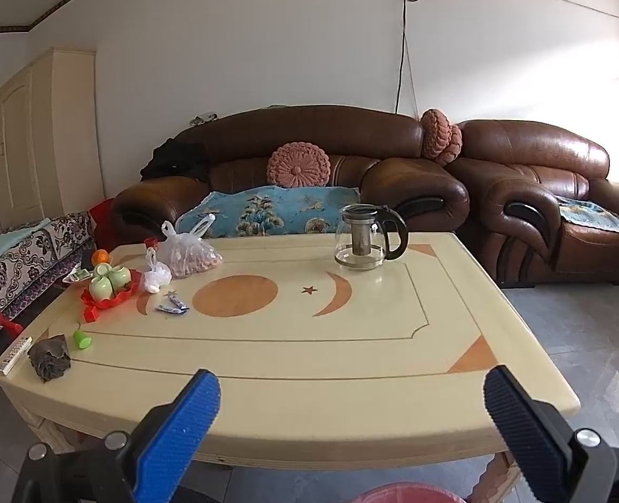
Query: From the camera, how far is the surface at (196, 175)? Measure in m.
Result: 1.92 metres
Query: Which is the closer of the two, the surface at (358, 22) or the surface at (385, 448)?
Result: the surface at (385, 448)
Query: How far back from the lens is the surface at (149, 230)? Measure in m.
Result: 1.62 metres
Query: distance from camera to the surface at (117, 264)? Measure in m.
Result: 1.00 metres
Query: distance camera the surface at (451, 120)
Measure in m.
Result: 2.03 metres
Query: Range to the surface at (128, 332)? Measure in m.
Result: 0.63 metres
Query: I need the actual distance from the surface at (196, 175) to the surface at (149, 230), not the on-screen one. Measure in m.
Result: 0.49 metres
